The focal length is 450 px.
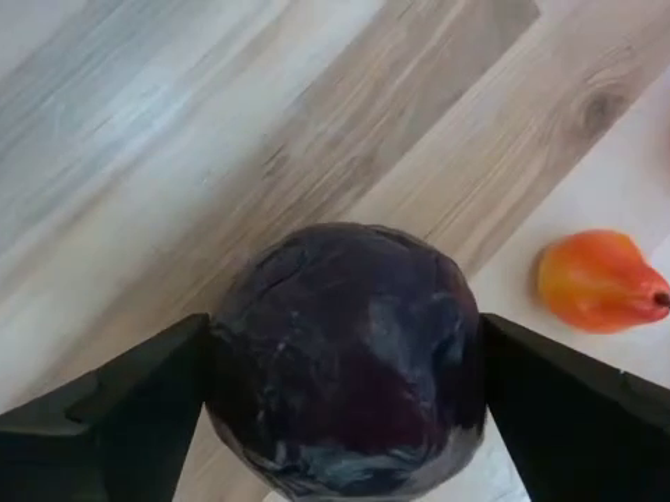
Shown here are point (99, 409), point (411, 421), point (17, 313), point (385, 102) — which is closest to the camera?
point (99, 409)

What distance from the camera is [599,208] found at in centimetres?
16.1

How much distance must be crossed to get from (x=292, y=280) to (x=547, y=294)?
0.09m

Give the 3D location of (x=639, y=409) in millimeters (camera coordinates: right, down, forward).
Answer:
(42, 22, 64)

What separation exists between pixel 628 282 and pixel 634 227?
4.7 centimetres

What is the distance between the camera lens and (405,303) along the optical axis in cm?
9.0

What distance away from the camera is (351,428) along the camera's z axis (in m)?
0.08

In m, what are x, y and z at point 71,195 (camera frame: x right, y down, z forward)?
(-0.070, -0.015, 0.116)

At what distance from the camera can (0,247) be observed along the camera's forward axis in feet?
0.37

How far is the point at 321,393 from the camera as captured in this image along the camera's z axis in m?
0.08

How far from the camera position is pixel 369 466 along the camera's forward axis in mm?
83

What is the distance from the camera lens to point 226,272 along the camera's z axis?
128 millimetres

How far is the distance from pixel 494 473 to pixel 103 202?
15.3 cm

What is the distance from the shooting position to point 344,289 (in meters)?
0.09

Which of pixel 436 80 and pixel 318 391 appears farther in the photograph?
pixel 436 80

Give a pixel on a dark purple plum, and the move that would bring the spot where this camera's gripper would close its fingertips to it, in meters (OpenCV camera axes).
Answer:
(345, 359), offset (-0.002, 0.000, -0.025)

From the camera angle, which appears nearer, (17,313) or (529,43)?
(17,313)

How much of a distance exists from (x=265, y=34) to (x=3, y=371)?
4.58 inches
